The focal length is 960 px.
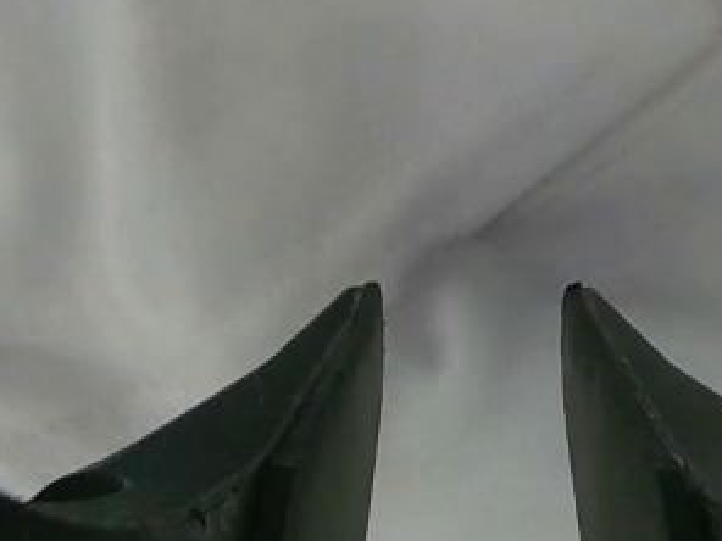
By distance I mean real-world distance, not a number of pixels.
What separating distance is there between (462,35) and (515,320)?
0.06 m

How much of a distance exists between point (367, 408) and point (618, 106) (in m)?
0.06

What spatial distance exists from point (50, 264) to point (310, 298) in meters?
0.05

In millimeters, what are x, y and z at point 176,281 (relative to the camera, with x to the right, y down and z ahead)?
(-34, 2, 185)

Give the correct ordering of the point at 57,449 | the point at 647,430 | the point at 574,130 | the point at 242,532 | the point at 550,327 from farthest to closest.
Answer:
the point at 57,449, the point at 550,327, the point at 574,130, the point at 647,430, the point at 242,532

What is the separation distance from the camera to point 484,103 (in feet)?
0.50

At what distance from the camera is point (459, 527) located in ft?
0.67

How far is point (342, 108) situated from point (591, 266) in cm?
5.2

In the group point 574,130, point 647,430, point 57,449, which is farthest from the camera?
point 57,449

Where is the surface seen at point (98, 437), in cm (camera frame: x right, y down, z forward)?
(-5.4, 3.4, 21.1)

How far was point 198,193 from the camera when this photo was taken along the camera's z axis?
0.573 feet

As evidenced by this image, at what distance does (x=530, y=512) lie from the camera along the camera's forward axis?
0.646 feet

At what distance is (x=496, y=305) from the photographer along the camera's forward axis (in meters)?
0.17

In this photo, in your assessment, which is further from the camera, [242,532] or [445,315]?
[445,315]

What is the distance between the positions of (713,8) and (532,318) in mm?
65

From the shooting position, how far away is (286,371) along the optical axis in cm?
11.0

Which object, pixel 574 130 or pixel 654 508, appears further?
pixel 574 130

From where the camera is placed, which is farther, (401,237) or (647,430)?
(401,237)

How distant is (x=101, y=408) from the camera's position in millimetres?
208

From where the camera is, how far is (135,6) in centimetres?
16.1

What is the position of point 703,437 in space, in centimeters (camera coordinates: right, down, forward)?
(3.1, 1.5, 8.6)

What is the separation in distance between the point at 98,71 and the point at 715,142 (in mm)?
106

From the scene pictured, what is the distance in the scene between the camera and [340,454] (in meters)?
0.11
